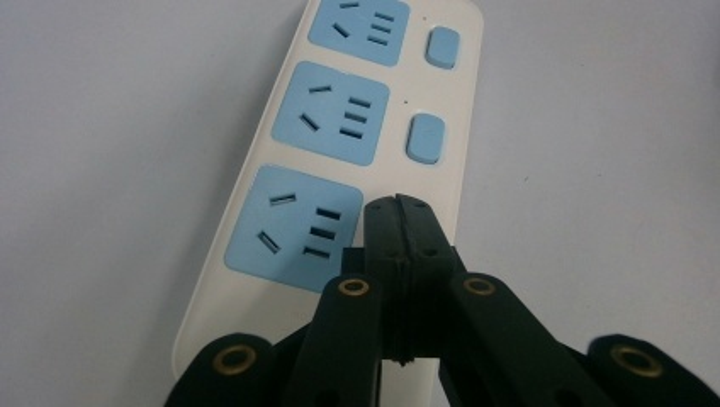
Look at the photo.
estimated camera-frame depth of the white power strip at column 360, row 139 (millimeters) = 126
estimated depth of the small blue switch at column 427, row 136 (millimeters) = 129
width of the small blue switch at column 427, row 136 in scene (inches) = 0.5
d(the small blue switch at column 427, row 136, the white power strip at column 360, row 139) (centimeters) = 2.4
